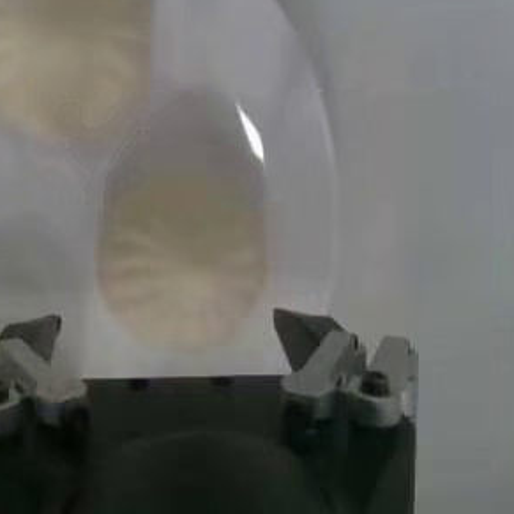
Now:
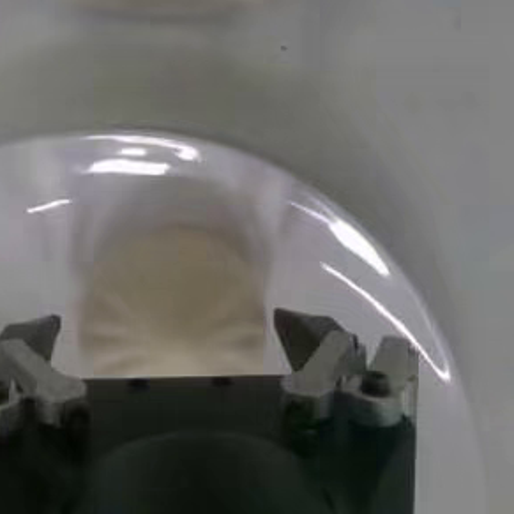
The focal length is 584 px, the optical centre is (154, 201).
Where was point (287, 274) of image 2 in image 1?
[172, 19]
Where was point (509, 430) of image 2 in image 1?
[372, 186]
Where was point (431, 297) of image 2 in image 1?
[310, 60]
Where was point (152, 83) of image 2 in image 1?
out of view
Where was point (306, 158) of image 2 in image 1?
out of view
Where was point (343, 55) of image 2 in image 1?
out of view
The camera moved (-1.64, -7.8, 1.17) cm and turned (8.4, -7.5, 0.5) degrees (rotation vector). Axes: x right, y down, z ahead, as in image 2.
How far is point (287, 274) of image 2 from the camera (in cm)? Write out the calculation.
In image 1: (172, 19)
Lens distortion: small
With the camera's turn undone = (172, 19) rotated by (-8.4, 7.5, -0.5) degrees = (246, 107)
Disparity in y = 107 - 274 = -167 px
Pixels from centre = 107 - 201 = -94 px
Depth = (focal length * move down - pixels from centre * move ahead) / disparity = (584 * (-7.8) - (-94) * 1.17) / (-167) = (-4555.2 - (-109.98)) / (-167) = -4445.22 / (-167) = 26.6 cm
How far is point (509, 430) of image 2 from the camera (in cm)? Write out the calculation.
In image 1: (372, 186)
Lens distortion: too large to triangulate
Depth by eye ≈ 28.9 cm
